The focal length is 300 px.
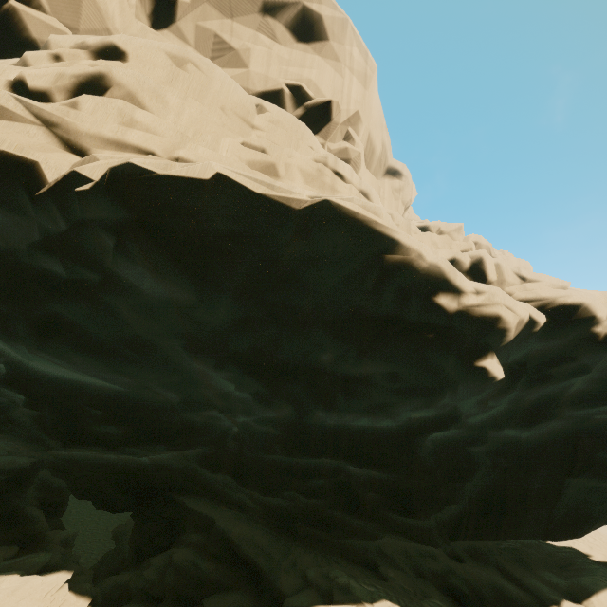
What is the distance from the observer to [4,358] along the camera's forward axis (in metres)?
8.54

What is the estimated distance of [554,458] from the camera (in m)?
10.6

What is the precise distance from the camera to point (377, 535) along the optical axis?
11164mm

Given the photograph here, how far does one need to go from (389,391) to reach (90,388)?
8.38m

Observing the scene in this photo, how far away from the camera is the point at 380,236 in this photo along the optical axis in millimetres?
5516

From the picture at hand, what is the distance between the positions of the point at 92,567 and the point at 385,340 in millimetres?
19256

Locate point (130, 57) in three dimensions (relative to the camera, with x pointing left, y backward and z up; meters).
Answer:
(4.57, -8.01, 6.49)

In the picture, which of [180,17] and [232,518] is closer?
[232,518]

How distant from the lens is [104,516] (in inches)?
1292

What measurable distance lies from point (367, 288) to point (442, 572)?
11.6 meters

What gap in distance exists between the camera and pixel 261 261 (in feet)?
18.3

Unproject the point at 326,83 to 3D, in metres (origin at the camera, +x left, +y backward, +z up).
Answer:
(-1.44, -18.80, 13.60)

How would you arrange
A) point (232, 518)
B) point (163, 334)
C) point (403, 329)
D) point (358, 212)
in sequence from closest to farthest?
1. point (358, 212)
2. point (403, 329)
3. point (163, 334)
4. point (232, 518)

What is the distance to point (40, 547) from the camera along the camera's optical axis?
7055 millimetres

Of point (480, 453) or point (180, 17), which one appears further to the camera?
point (180, 17)

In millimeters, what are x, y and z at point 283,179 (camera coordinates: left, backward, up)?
(585, -8703, 3549)

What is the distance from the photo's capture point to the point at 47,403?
29.3 feet

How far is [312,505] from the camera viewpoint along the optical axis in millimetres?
10750

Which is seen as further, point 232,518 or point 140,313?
point 232,518

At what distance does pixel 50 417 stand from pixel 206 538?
6.26 m

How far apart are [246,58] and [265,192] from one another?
18057 mm

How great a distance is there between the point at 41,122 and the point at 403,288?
726 centimetres

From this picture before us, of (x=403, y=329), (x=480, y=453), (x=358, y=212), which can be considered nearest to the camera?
(x=358, y=212)
